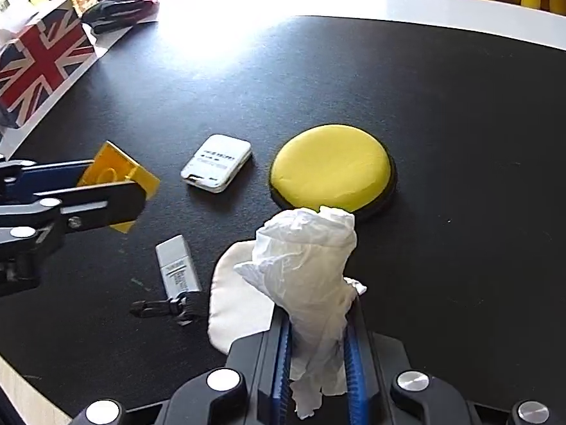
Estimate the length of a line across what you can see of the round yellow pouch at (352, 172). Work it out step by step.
Real size ≈ 7.7 cm
Edges: (273, 160), (397, 179)
Size in the image = √((397 - 273)² + (179 - 160)²) = 125 px
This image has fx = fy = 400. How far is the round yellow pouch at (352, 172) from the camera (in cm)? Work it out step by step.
Distance = focal length × real size / size in the image = 400 × 7.7 / 125 = 24.6 cm
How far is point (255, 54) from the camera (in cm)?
37.9
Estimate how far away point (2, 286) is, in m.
0.095
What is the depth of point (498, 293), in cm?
20.2
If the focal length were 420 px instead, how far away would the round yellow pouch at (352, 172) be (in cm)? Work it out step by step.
Distance = focal length × real size / size in the image = 420 × 7.7 / 125 = 25.9 cm
